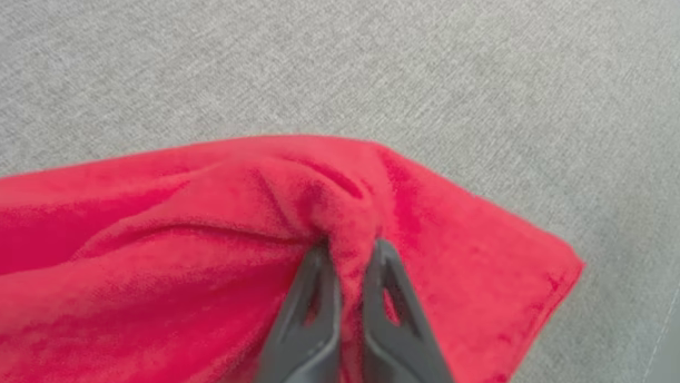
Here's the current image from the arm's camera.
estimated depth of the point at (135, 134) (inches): 7.5
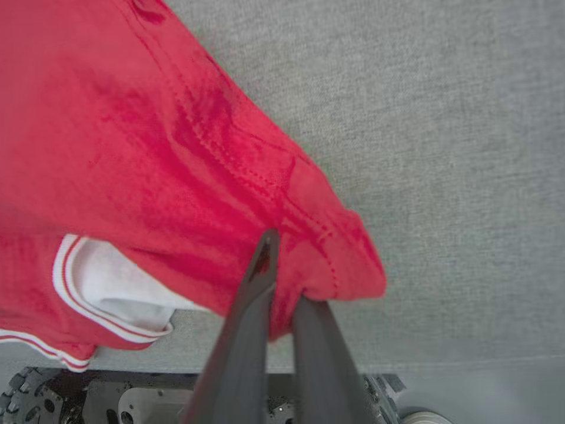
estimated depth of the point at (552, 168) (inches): 4.5
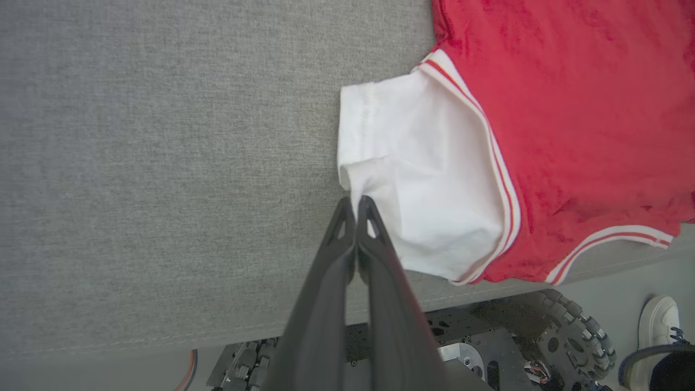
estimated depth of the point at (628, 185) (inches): 7.6
